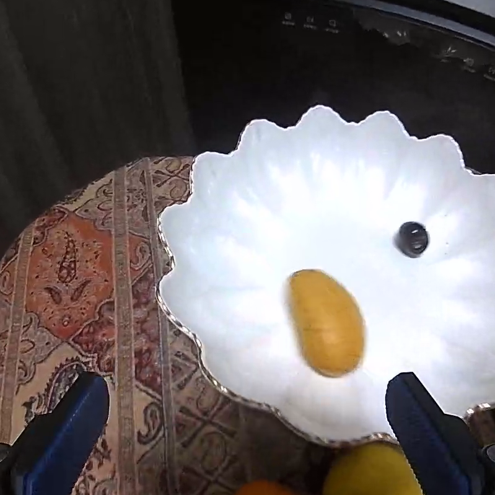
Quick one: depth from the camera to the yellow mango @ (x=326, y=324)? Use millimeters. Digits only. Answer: 239
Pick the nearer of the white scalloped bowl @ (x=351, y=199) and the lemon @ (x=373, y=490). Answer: lemon
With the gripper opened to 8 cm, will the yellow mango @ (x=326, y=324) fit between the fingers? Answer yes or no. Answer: Yes
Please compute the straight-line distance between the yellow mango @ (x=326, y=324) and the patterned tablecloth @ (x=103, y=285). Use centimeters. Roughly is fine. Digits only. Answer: 19
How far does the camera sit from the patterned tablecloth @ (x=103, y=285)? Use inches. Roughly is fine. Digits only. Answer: 12
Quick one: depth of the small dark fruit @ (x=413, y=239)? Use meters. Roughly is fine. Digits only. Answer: 0.29
